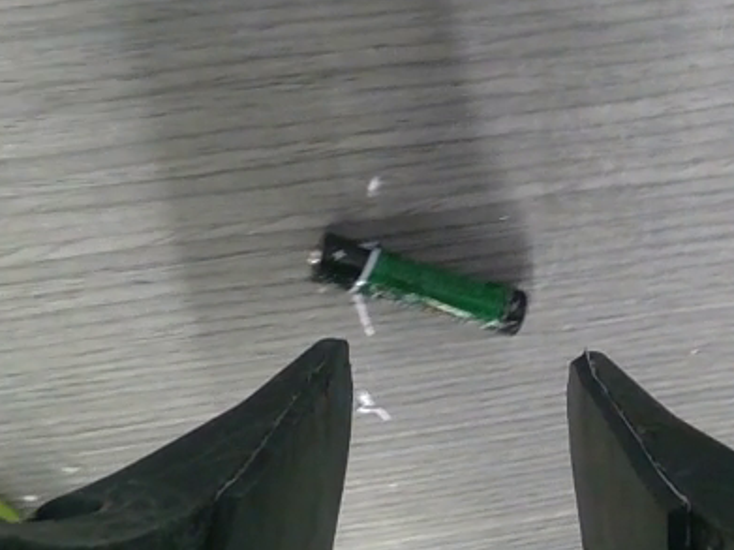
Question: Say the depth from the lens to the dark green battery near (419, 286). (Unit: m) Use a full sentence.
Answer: The dark green battery near (419, 286) sits 0.160 m from the camera.

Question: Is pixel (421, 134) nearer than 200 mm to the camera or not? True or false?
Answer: true

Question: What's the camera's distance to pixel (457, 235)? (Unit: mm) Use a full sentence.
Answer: The z-distance from the camera to pixel (457, 235) is 163 mm.

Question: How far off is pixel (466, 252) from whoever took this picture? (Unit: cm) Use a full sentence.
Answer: The depth of pixel (466, 252) is 16.4 cm.

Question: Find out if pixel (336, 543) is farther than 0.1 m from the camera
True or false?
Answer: true

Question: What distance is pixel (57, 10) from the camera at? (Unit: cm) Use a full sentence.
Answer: Pixel (57, 10) is at a depth of 14.3 cm.

